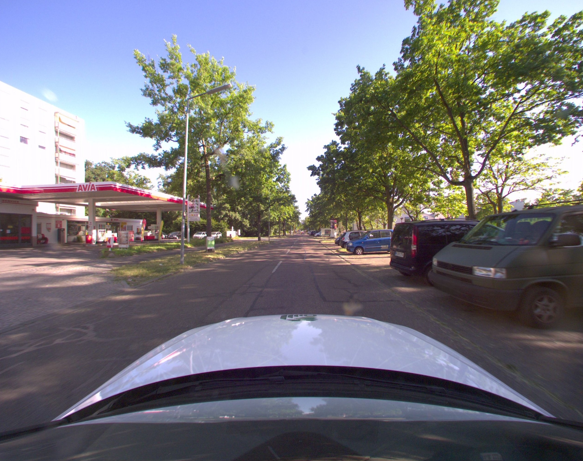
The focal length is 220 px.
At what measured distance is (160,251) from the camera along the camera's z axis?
18682 millimetres

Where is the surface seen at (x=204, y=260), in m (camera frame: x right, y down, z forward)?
(-4.85, 1.68, 12.60)

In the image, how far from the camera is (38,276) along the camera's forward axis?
859cm

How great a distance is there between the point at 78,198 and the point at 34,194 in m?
3.11

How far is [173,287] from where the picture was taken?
23.1 feet

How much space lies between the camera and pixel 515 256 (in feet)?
11.3

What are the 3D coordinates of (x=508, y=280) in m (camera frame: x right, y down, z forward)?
(3.42, 0.77, 3.46)

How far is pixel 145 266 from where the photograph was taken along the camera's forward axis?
1060 cm

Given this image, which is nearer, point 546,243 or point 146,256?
point 546,243

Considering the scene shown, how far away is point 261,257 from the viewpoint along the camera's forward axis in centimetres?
1391

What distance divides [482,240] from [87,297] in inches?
379

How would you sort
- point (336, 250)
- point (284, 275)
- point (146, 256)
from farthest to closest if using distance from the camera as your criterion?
point (336, 250), point (146, 256), point (284, 275)

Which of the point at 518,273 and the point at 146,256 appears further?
the point at 146,256

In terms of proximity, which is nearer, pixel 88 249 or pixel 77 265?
pixel 77 265

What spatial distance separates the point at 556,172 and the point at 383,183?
12.3m

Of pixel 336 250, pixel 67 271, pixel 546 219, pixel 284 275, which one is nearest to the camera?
pixel 546 219

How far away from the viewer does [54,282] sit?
7786 mm

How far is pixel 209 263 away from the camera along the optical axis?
12.6m

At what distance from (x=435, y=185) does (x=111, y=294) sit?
31.4m

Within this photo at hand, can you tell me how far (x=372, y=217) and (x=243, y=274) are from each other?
143 ft

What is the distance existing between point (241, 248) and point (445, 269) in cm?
1801

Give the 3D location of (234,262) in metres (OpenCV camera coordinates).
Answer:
(-3.18, 1.73, 12.46)

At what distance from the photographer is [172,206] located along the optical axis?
29.9 m
